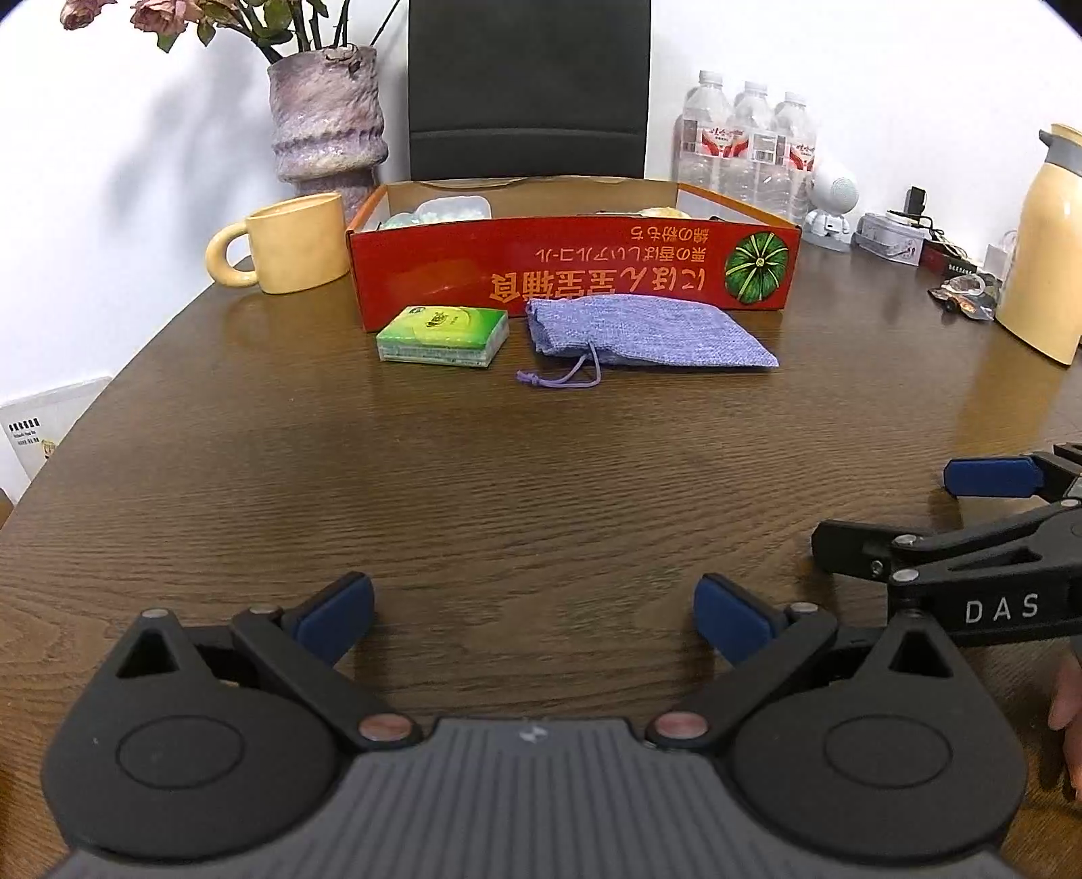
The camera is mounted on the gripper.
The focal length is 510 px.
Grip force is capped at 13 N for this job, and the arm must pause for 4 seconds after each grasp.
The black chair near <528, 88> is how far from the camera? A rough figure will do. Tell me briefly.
0.41 m, roughly.
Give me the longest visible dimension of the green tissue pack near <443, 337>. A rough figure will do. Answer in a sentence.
I make the green tissue pack near <443, 337> about 0.07 m.
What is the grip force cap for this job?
The grip force is capped at 13 N.
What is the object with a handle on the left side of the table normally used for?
Drinking hot or cold drinks
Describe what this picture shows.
A black gripper reaches over a dark wooden table that holds a red box, a green packet, a purple drawstring pouch, a yellow mug, a vase of flowers and some plastic bottles.
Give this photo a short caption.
Gripper above a cluttered wooden table
